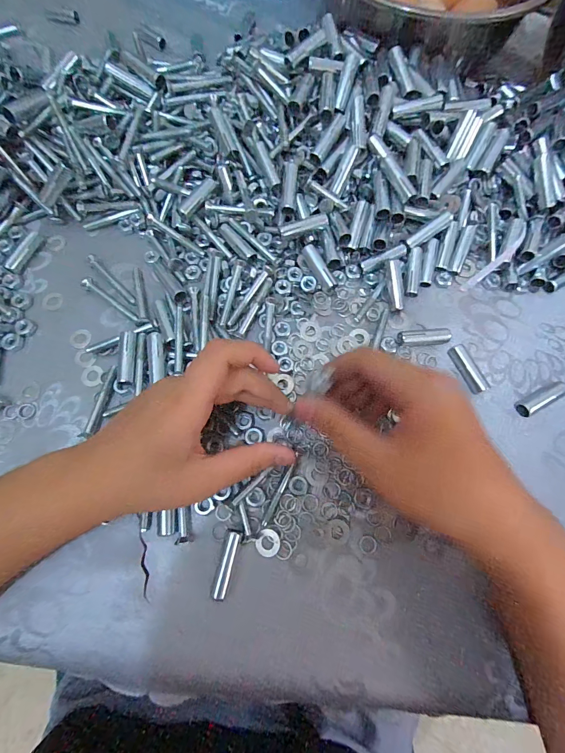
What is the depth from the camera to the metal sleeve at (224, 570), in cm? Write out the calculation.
Edge pixels: (236, 531), (216, 601)
Actual size across the view ≈ 4.6 cm
Apparent size = √((236 − 216)² + (601 − 531)²) = 73 px
Focal length ≈ 340 px
Distance from the camera = focal length × actual size / apparent size = 340 × 4.6 / 73 = 21.4 cm
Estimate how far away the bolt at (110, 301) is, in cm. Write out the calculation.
Edge pixels: (83, 279), (138, 323)
Actual size across the view ≈ 5.6 cm
Apparent size = √((138 − 83)² + (323 − 279)²) = 70 px
Distance from the camera = focal length × actual size / apparent size = 340 × 5.6 / 70 = 27.2 cm
